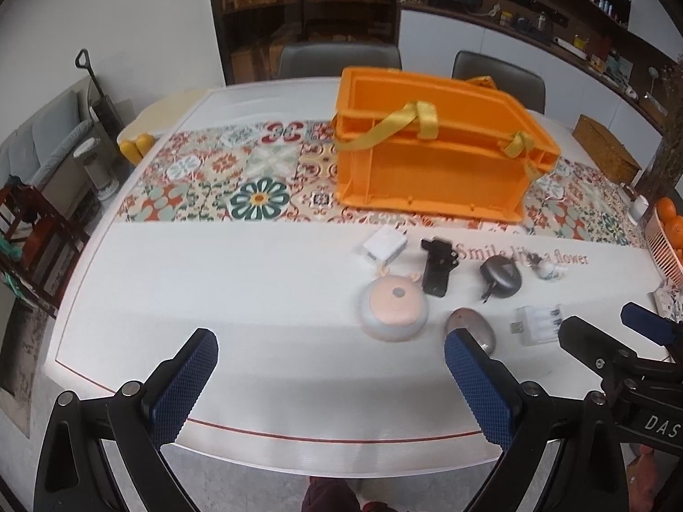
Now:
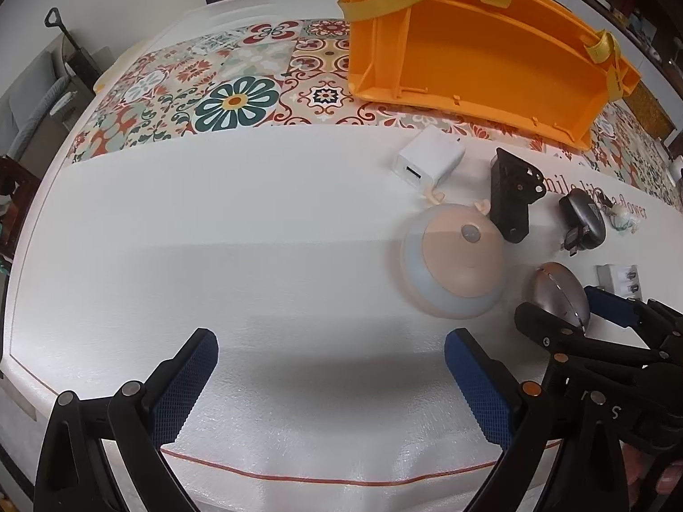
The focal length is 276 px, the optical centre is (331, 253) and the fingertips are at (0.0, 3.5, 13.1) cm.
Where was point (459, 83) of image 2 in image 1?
[411, 188]
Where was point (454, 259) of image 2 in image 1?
[387, 307]
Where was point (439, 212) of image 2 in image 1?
[381, 281]
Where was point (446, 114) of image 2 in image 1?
[403, 211]
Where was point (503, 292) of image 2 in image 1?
[424, 326]
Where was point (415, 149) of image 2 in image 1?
[373, 241]
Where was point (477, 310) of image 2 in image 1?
[401, 336]
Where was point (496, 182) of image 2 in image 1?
[427, 259]
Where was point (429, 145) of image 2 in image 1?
[382, 239]
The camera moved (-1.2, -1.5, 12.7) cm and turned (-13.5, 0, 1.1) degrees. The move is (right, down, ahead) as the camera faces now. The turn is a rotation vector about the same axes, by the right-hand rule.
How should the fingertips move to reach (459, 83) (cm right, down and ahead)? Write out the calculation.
Match in image 1: (411, 188)
Lens distortion: too large to triangulate
Depth ≈ 19.4 cm
Right of the camera ≈ 11.5 cm
Down from the camera ≈ -15.3 cm
From the fingertips = (right, down, depth) - fingertips = (11.5, -15.3, 19.4) - (0.0, 3.5, 13.1) = (11.5, -18.8, 6.3) cm
Between the fingers? no
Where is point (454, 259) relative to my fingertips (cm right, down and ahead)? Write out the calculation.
Match in image 1: (387, 307)
Lens distortion: too large to triangulate
Depth ≈ 13.7 cm
Right of the camera ≈ 6.6 cm
Down from the camera ≈ 0.3 cm
From the fingertips = (right, down, depth) - fingertips = (6.6, 0.3, 13.7) - (0.0, 3.5, 13.1) = (6.6, -3.2, 0.6) cm
Between the fingers? no
